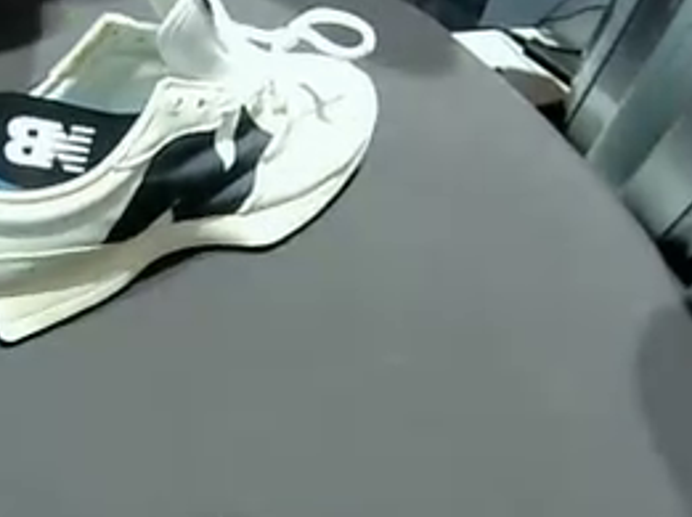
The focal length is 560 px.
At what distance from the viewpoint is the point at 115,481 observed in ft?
0.749

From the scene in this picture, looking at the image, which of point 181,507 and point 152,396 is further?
point 152,396

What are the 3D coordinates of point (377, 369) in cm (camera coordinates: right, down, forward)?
(1.8, 5.9, 30.1)

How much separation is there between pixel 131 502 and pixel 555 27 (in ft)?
4.108

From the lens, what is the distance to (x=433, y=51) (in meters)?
0.521

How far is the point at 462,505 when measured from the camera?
269mm

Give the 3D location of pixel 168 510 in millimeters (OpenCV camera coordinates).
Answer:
(-79, 114, 228)

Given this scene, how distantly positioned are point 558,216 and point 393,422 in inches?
9.22

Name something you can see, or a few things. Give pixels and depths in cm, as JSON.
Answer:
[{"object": "sneaker", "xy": [155, 160], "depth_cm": 23.7}]

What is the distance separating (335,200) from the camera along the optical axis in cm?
36.7

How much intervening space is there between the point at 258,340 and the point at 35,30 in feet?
1.167

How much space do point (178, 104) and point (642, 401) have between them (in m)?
0.341

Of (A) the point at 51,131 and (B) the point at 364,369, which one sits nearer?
(A) the point at 51,131

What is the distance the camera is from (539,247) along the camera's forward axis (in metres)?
0.396

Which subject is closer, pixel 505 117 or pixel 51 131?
pixel 51 131

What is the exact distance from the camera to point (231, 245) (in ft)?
1.063

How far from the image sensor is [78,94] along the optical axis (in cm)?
25.9

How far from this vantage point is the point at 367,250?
0.348m
